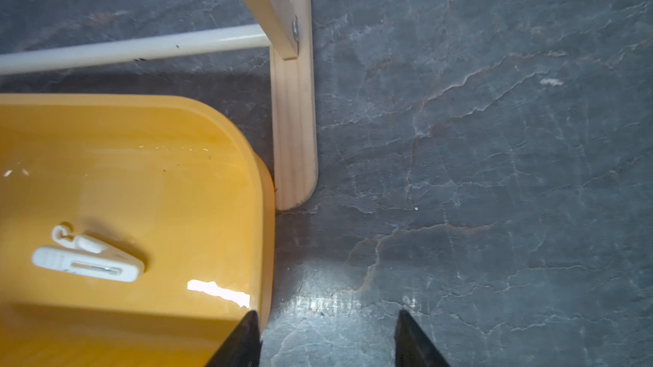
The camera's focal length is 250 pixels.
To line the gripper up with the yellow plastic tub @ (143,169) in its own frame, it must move 11 millimeters up.
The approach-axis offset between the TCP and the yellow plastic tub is 114 millimeters.
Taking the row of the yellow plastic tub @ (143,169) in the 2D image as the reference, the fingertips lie below it.
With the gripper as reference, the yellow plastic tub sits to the left.
